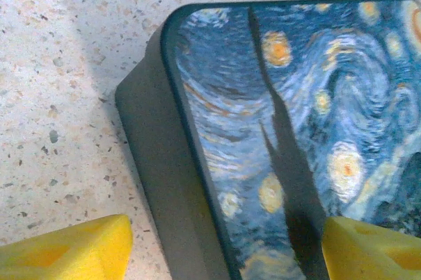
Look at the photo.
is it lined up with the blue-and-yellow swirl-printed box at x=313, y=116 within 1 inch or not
no
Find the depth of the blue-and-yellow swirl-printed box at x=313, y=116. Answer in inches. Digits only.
3.9
